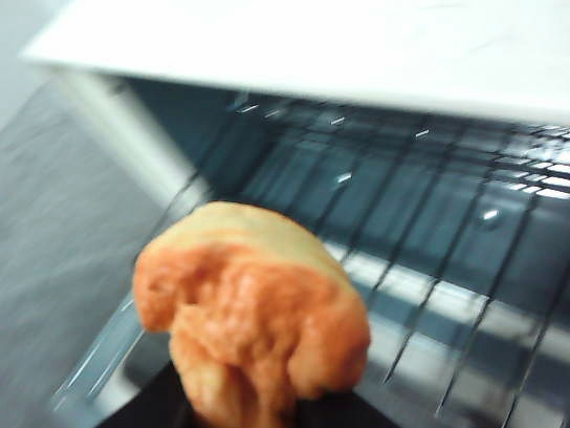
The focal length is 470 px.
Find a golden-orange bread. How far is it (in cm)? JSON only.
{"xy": [263, 314], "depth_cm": 7.8}
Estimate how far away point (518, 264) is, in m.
0.26
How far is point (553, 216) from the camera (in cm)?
26.3
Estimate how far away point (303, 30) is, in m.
0.15
